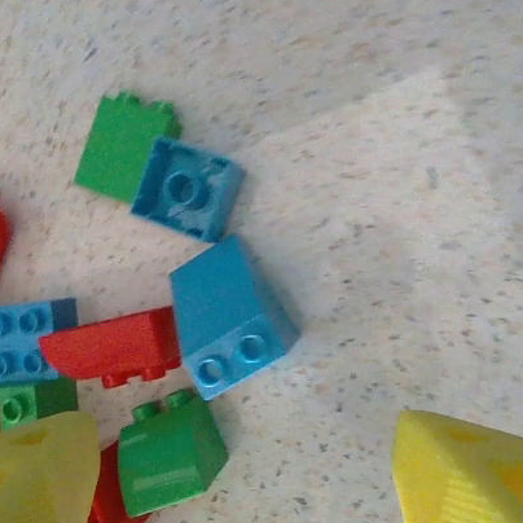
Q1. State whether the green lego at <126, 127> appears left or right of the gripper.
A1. left

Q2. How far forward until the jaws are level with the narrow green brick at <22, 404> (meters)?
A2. Still 0.079m.

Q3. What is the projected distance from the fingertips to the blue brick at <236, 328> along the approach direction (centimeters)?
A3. 6.7cm more.

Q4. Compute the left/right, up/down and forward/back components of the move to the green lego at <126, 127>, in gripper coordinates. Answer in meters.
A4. Measured from the fingertips in the gripper's own frame, the green lego at <126, 127> lies 0.045m left, 0.027m up and 0.132m forward.

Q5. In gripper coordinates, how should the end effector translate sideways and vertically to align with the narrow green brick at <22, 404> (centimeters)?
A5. The sideways and vertical offset from the gripper's axis to the narrow green brick at <22, 404> is 8.4cm left and 6.8cm down.

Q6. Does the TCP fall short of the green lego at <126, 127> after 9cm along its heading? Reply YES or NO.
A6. YES.

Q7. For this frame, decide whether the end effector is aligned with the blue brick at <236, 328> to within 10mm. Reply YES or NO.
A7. NO.

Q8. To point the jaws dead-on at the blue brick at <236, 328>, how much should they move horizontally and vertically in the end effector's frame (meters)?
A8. To center the blue brick at <236, 328> on the tool axis, the gripper moves 0.002m left and 0.023m down.

